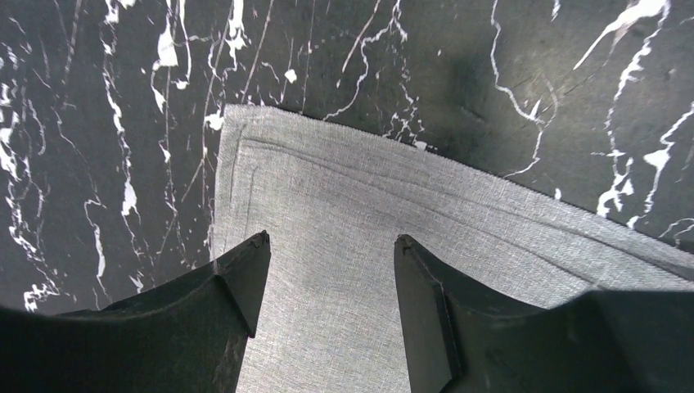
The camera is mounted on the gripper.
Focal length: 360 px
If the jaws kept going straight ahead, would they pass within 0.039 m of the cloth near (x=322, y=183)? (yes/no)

yes

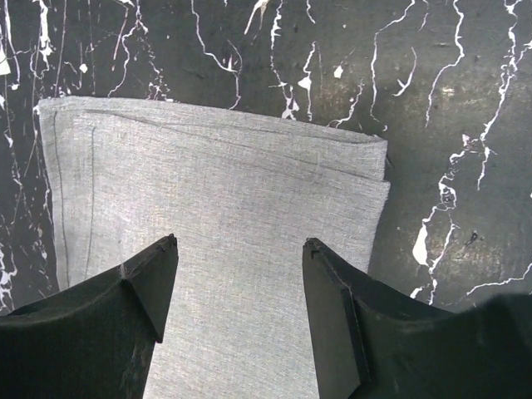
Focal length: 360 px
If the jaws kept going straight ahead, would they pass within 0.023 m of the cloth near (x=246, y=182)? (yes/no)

no

